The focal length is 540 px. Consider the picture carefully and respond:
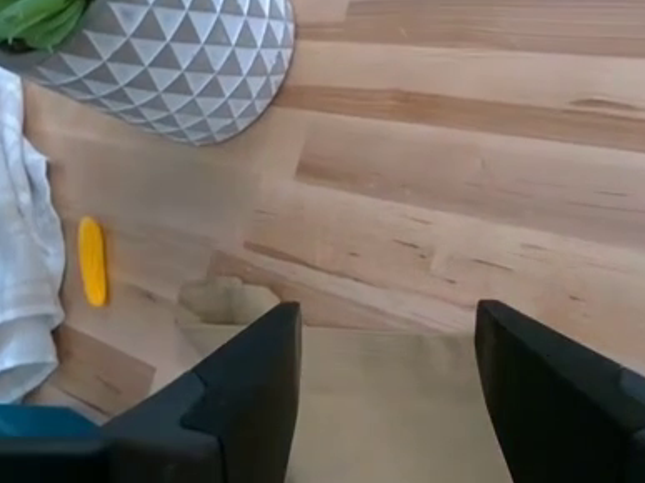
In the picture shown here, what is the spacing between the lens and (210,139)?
13.37 inches

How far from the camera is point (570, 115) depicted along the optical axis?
25.3 centimetres

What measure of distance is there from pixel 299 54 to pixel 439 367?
20.4 centimetres

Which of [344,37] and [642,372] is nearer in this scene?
[642,372]

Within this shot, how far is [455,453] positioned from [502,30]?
0.21 meters

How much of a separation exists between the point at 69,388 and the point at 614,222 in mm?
357

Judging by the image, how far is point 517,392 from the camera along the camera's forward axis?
0.09 metres

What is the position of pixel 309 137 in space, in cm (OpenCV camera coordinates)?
(-0.8, -6.2, 32.1)

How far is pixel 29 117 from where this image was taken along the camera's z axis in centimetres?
45.4

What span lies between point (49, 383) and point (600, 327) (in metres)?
0.36

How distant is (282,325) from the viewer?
0.09 metres

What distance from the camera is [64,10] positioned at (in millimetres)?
227

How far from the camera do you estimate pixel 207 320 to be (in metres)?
0.32

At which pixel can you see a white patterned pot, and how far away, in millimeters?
(160,30), 252 millimeters

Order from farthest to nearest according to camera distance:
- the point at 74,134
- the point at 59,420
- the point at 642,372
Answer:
the point at 74,134, the point at 59,420, the point at 642,372

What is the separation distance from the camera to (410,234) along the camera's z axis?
0.922ft

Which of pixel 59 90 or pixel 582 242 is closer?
pixel 582 242

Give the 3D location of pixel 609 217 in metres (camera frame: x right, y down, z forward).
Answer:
(0.130, -0.011, 0.239)
